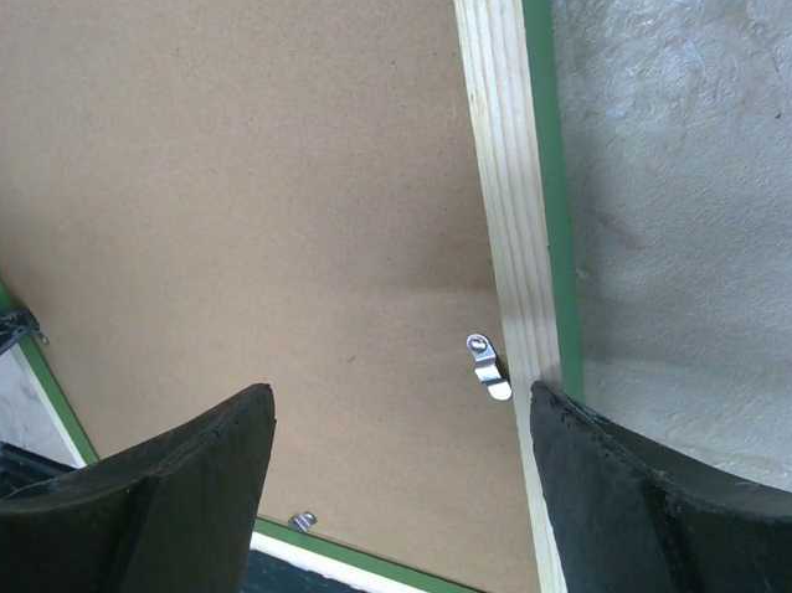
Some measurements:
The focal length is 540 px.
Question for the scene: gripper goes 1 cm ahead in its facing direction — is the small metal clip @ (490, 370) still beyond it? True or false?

true

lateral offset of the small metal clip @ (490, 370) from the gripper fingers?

Something like 3 cm to the right.

